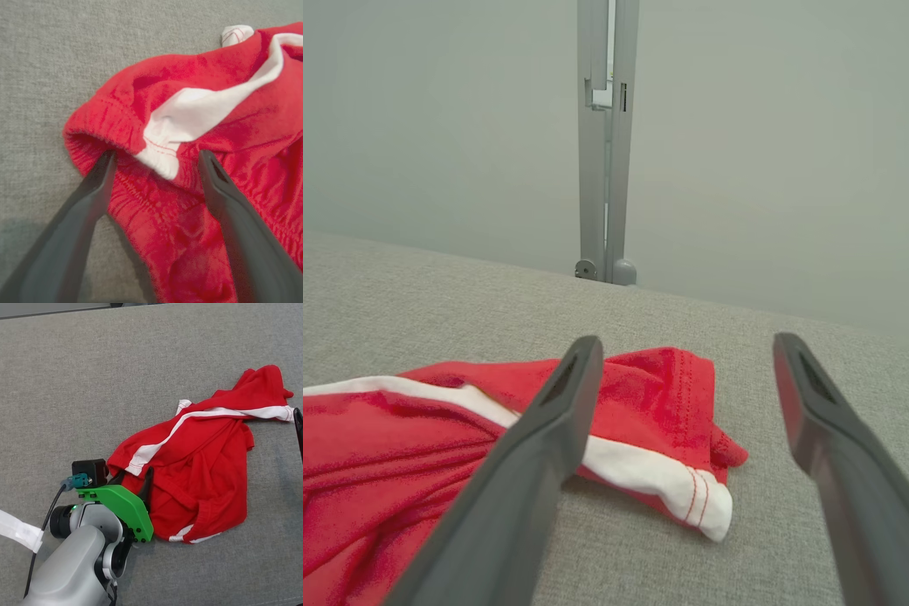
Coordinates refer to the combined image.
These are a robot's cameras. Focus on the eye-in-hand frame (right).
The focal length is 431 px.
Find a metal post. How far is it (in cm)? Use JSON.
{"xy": [606, 141], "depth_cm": 62.9}
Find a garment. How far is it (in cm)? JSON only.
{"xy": [332, 462], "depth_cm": 15.8}
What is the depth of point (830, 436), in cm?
7.6
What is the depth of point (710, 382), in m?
0.230
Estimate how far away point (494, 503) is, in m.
0.066
